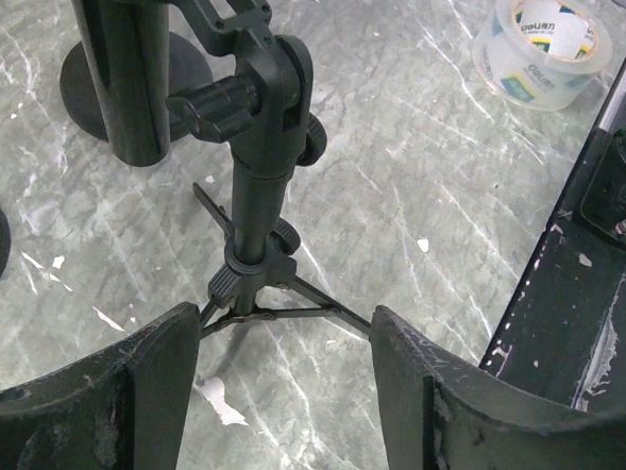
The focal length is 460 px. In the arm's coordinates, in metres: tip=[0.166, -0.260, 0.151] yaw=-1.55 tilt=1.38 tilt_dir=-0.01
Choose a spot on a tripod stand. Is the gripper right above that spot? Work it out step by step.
Tripod stand: pixel (247, 111)
Where the gripper would land: (252, 396)
Error right in the image ≈ -0.018 m
Error up in the image ≈ 0.039 m
Image right, in the arm's axes = (cos(yaw), sin(yaw)) = (cos(-1.55), sin(-1.55)) = (0.021, -1.000)
Image up, in the arm's axes = (-sin(yaw), cos(yaw)) = (1.000, 0.021)
Move = error right * image right + error up * image up = -0.018 * (0.021, -1.000) + 0.039 * (1.000, 0.021) = (0.039, 0.019) m
Target = tip + move = (0.166, -0.260) + (0.039, 0.019) = (0.205, -0.241) m
Distance to move = sqrt(0.039^2 + 0.019^2) = 0.043 m
Lined up (within 0.02 m)? 0.043 >= 0.02, so no
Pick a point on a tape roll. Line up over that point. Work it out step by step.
Tape roll: pixel (541, 52)
Where the gripper would land: (252, 396)
Error right in the image ≈ 0.217 m
Error up in the image ≈ 0.278 m
Image right, in the arm's axes = (cos(yaw), sin(yaw)) = (cos(-1.55), sin(-1.55)) = (0.021, -1.000)
Image up, in the arm's axes = (-sin(yaw), cos(yaw)) = (1.000, 0.021)
Move = error right * image right + error up * image up = 0.217 * (0.021, -1.000) + 0.278 * (1.000, 0.021) = (0.283, -0.211) m
Target = tip + move = (0.166, -0.260) + (0.283, -0.211) = (0.449, -0.471) m
Distance to move = sqrt(0.283^2 + (-0.211)^2) = 0.353 m
Lined up already (within 0.02 m)? 0.353 >= 0.02, so no
